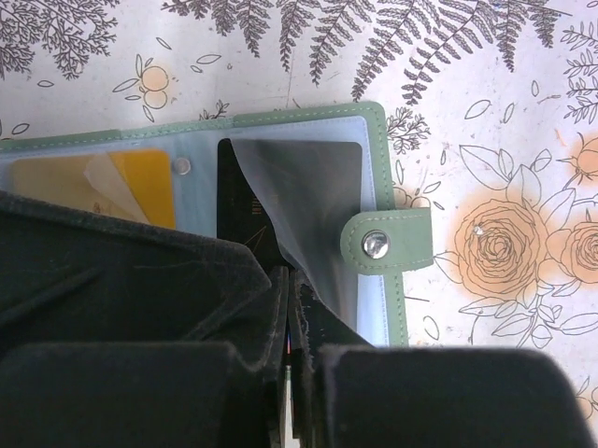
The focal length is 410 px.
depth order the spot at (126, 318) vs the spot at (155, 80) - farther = spot at (155, 80)
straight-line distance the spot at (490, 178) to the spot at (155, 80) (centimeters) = 13.9
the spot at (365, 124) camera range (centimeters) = 15.1
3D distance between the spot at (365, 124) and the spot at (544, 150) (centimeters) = 7.9
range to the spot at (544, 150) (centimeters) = 16.8
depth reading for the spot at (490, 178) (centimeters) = 16.6
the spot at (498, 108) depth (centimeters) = 16.6
